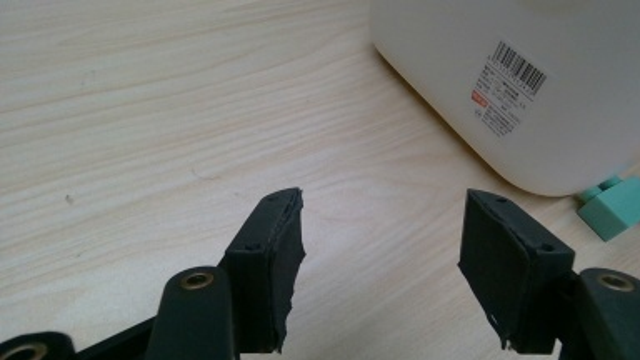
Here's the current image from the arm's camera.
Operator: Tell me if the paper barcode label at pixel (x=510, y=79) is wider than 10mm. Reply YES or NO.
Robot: YES.
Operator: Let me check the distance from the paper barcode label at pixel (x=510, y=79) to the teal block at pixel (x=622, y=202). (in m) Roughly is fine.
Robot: Estimated: 0.08m.
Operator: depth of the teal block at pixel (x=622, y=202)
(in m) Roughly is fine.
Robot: Looks like 0.17m.
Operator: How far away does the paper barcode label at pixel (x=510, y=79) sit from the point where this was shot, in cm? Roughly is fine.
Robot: It's 15cm away.
